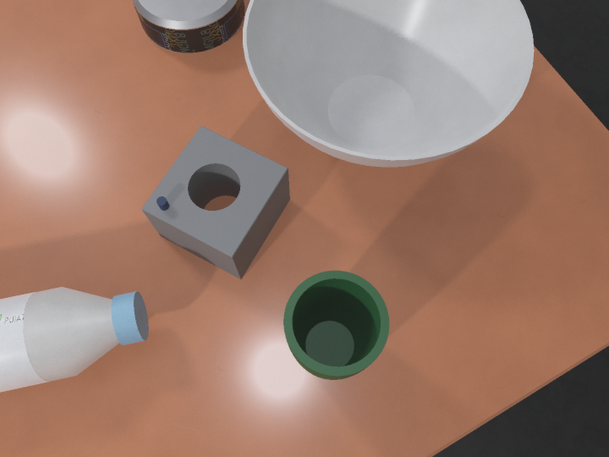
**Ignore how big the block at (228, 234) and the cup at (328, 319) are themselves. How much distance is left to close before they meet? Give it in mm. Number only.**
48

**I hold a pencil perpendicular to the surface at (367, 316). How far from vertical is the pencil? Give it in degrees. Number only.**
86

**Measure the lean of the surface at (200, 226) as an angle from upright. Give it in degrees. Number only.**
90

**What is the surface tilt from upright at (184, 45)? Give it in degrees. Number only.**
0

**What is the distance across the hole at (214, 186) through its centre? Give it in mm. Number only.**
32

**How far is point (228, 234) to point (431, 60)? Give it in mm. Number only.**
203

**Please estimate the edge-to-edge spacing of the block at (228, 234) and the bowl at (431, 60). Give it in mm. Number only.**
20

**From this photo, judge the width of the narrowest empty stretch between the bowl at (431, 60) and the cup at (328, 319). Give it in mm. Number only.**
64

